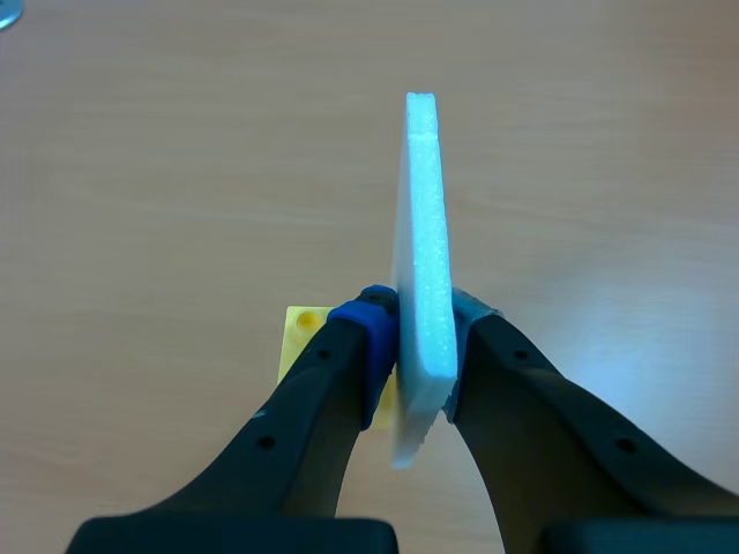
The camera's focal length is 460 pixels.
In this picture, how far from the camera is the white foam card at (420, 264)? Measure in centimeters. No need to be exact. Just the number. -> 9
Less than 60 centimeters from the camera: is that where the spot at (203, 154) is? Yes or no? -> yes
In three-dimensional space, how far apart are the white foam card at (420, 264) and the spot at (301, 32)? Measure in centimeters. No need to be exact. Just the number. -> 31
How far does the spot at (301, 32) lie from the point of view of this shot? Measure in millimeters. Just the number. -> 329
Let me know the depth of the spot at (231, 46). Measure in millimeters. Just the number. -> 322
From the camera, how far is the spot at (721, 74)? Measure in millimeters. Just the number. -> 290
